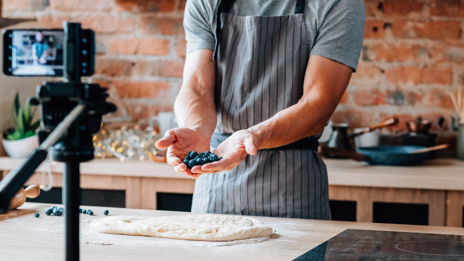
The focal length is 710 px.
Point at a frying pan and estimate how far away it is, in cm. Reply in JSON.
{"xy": [388, 154], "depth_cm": 243.2}
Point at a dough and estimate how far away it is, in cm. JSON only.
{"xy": [185, 227], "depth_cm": 163.3}
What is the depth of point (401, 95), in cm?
272.4
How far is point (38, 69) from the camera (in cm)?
139.0
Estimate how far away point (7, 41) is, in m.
1.35
